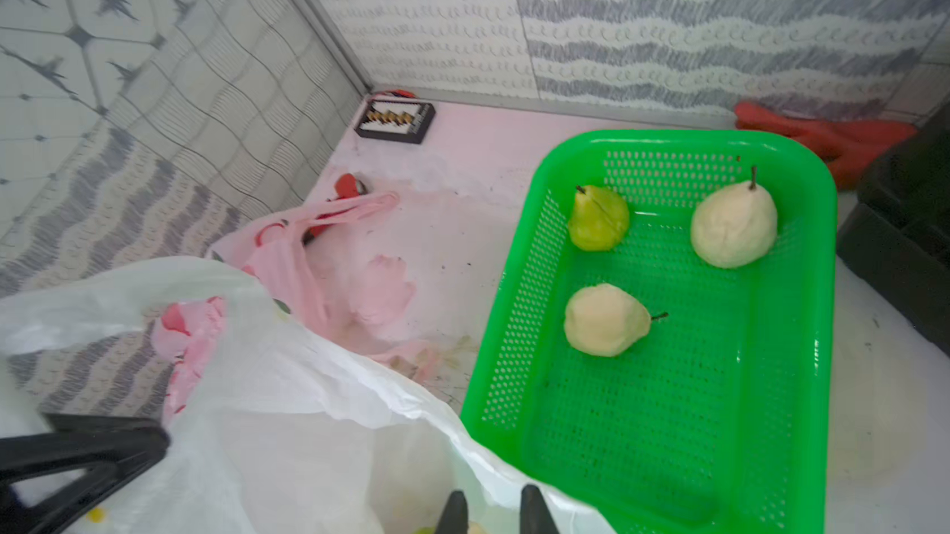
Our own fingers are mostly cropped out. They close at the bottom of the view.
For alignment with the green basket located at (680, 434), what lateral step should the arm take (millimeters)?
183 mm right to line up with the green basket located at (680, 434).
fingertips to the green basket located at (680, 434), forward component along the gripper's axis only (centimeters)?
21 cm.
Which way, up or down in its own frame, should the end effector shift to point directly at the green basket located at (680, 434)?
In the gripper's frame, pointing straight at the green basket located at (680, 434) requires the gripper to move down.
